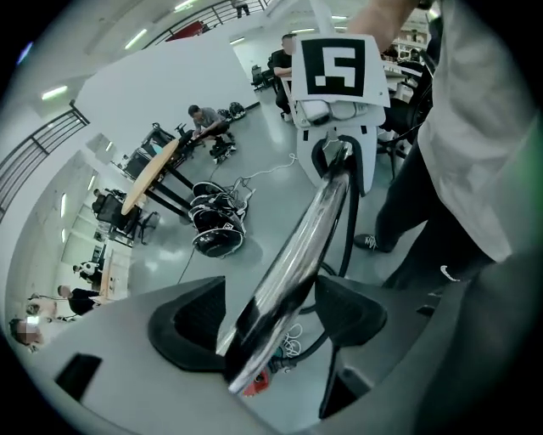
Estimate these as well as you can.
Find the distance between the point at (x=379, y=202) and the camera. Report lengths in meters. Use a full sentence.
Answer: The depth of the point at (x=379, y=202) is 0.849 m.
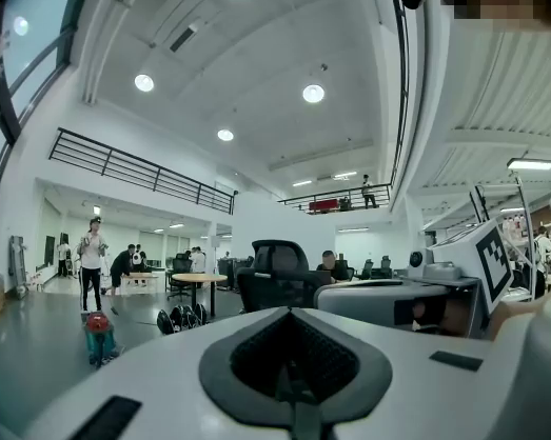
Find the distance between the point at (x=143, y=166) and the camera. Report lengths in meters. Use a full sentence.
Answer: The depth of the point at (x=143, y=166) is 3.942 m.
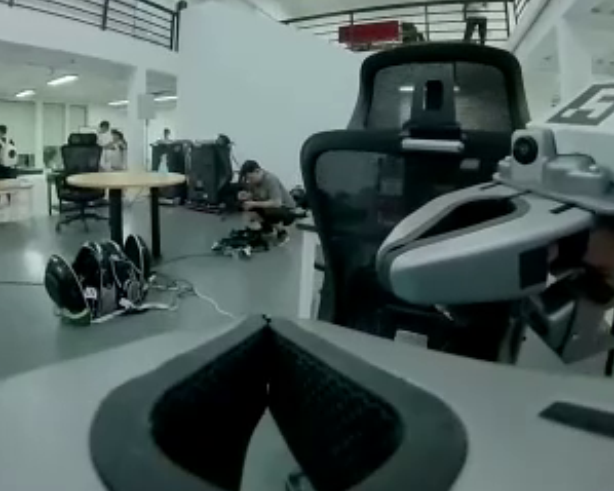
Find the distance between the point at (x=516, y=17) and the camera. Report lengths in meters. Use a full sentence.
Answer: The depth of the point at (x=516, y=17) is 4.001 m.
